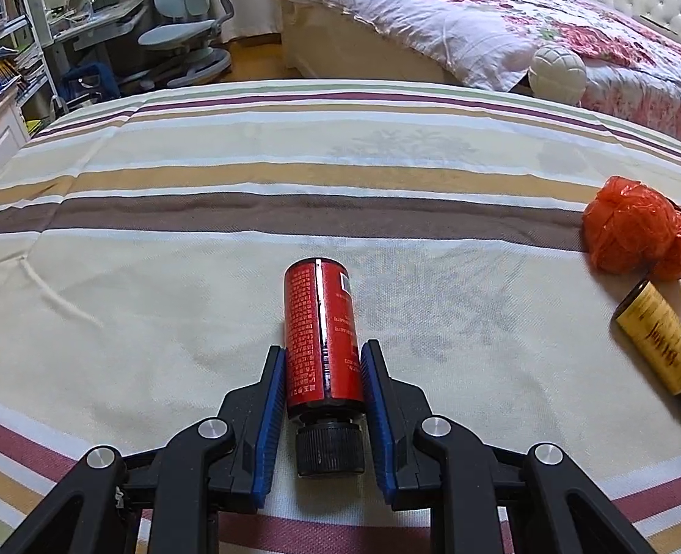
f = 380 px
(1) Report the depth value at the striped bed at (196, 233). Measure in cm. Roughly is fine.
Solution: 18
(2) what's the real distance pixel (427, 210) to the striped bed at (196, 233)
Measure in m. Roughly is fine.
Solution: 0.12
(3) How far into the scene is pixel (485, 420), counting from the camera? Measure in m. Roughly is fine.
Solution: 0.12
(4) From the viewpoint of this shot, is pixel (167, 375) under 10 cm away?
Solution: no
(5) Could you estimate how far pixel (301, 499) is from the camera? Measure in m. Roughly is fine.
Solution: 0.10
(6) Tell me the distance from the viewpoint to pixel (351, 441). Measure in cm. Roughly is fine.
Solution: 10
